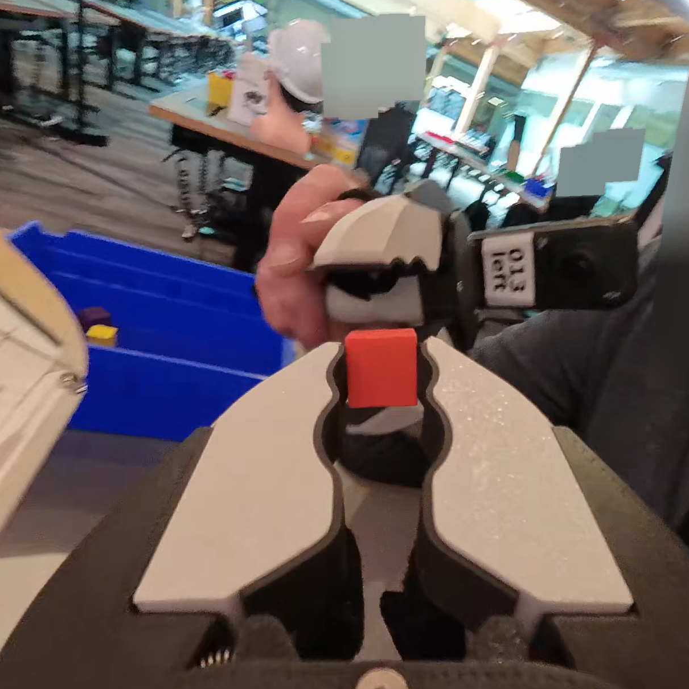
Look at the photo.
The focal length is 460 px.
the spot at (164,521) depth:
7.4 centimeters.
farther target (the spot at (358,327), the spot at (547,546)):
The spot at (358,327).
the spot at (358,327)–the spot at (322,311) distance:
2.2 centimeters.
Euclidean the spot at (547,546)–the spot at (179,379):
37.9 centimeters.
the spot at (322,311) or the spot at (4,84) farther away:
The spot at (4,84).
